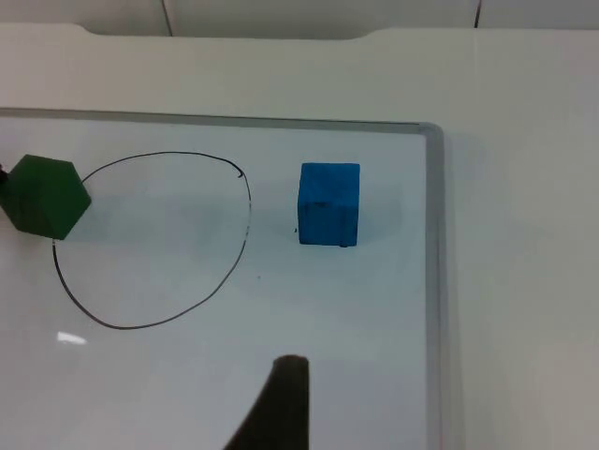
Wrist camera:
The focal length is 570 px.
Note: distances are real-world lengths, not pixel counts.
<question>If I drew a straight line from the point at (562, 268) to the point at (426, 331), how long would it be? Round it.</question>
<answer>5 inches</answer>
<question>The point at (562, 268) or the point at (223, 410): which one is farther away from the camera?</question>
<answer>The point at (562, 268)</answer>
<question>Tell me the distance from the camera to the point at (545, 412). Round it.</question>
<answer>15 inches</answer>
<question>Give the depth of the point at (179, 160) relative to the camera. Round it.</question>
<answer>22 inches</answer>
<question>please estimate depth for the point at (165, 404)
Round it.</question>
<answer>15 inches</answer>
